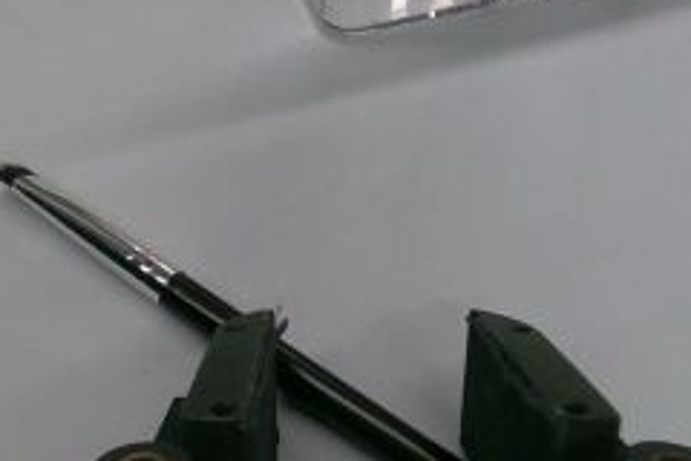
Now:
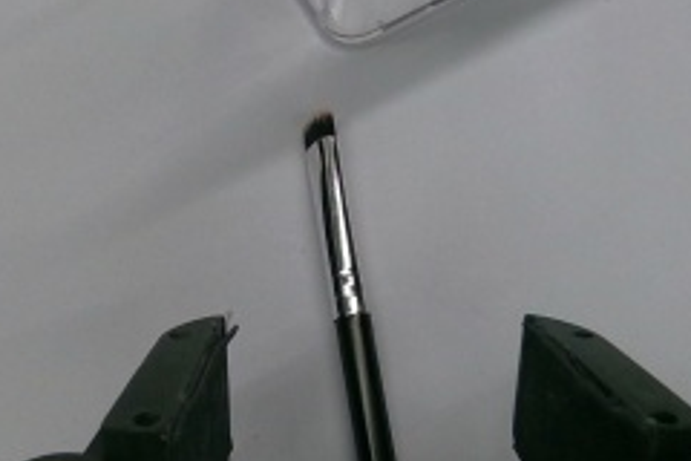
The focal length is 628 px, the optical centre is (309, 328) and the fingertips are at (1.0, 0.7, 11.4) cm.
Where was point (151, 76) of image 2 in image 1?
[147, 35]
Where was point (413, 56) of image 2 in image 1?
[405, 59]
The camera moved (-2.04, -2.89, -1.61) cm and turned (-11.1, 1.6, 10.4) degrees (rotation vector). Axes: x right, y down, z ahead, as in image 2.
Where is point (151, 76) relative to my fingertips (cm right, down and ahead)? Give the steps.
Same point in image 1: (147, 35)
Lens distortion: small
Without the rotation = (147, 35) rotated by (11.1, -1.6, -10.4) degrees = (39, -91)
Shift in y = -91 - 76 = -167 px
Pixels from centre = -91 - 328 = -419 px
Depth = (focal length * move down - pixels from centre * move ahead) / shift = (628 * (-2.89) - (-419) * (-1.61)) / (-167) = (-1814.92 - 674.59) / (-167) = -2489.51 / (-167) = 14.9 cm
Right of the camera = (x - centre x) * depth / focal length = (151 - 309) * 14.9 / 628 = -3.7 cm
Down from the camera = (y - centre y) * depth / focal length = (76 - 328) * 14.9 / 628 = -6.0 cm
From the fingertips = (right, down, depth) - fingertips = (-3.7, -6.0, 14.9) - (1.0, 0.7, 11.4) = (-4.7, -6.7, 3.5) cm
Between the fingers? no
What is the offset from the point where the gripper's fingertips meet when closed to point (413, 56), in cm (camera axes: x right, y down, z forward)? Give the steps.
Same point in image 1: (405, 59)
Lens distortion: small
Without the rotation = (405, 59) rotated by (11.1, -1.6, -10.4) degrees = (330, -112)
Shift in y = -112 - 56 = -168 px
Pixels from centre = -112 - 328 = -440 px
Depth = (focal length * move down - pixels from centre * move ahead) / shift = (628 * (-2.89) - (-440) * (-1.61)) / (-168) = (-1814.92 - 708.4) / (-168) = -2523.32 / (-168) = 15.0 cm
Right of the camera = (x - centre x) * depth / focal length = (413 - 309) * 15.0 / 628 = 2.5 cm
Down from the camera = (y - centre y) * depth / focal length = (56 - 328) * 15.0 / 628 = -6.5 cm
From the fingertips = (right, down, depth) - fingertips = (2.5, -6.5, 15.0) - (1.0, 0.7, 11.4) = (1.5, -7.2, 3.6) cm
Between the fingers? no
